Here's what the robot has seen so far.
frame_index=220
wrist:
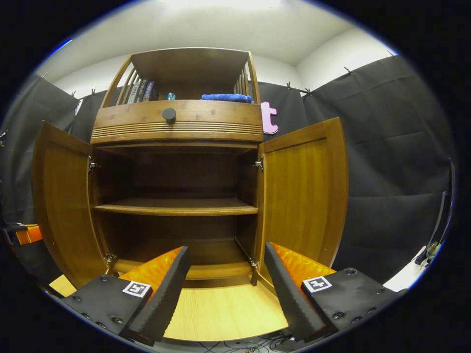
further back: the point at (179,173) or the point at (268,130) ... the point at (268,130)
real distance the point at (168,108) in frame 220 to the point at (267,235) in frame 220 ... 20 in
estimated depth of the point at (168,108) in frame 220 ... 15 in
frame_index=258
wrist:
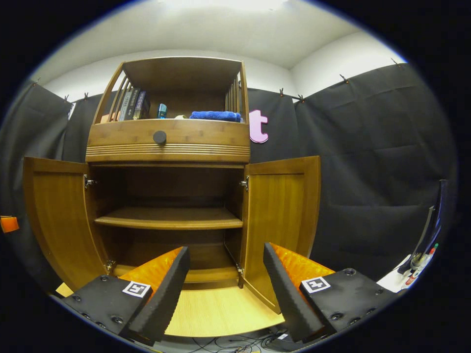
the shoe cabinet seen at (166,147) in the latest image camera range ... 18 in
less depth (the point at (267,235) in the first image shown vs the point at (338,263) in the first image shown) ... the point at (267,235) in the first image shown
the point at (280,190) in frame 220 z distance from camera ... 16 in
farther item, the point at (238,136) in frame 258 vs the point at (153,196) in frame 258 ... the point at (153,196) in frame 258
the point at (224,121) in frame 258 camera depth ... 20 in
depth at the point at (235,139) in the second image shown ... 20 in
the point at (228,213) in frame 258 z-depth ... 27 in
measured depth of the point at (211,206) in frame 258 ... 34 in
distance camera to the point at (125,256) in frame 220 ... 19 in
